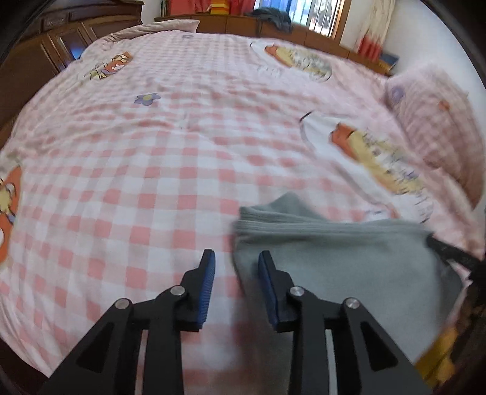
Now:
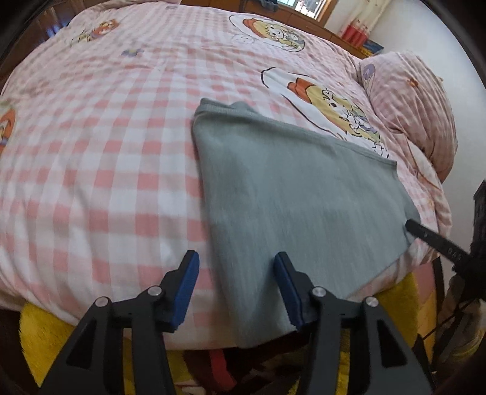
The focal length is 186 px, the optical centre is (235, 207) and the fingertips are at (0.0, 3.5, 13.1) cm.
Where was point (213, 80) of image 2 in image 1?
[248, 146]
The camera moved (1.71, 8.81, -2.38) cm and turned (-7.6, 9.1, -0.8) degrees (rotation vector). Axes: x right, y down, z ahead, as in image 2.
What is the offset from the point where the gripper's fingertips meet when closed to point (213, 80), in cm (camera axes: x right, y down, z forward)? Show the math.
Match in image 1: (248, 146)
Lens distortion: too large to triangulate
Estimated depth ≈ 23.2 cm
Right of the camera ≈ -3.3 cm
Down from the camera ≈ -19.2 cm
From the fingertips = (right, down, depth) - fingertips = (-3.3, -19.2, 23.2) - (0.0, 3.5, 13.1) = (-3.3, -22.7, 10.1) cm
If I closed now, would that point be between the fingertips? no
